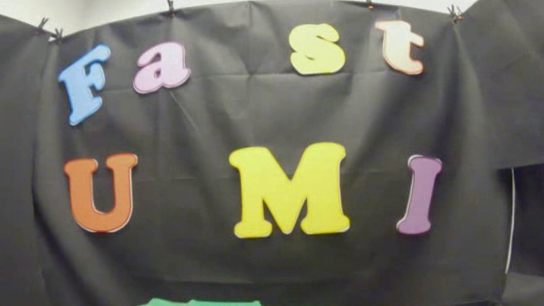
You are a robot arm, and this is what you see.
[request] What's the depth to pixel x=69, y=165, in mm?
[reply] ~1029 mm
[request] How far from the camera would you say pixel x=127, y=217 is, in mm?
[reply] ~974 mm
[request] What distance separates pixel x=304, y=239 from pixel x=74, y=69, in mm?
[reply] ~1248 mm
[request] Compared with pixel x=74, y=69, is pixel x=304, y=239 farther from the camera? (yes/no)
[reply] no
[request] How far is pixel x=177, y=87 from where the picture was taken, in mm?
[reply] ~1073 mm
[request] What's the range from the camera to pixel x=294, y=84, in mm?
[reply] ~1049 mm
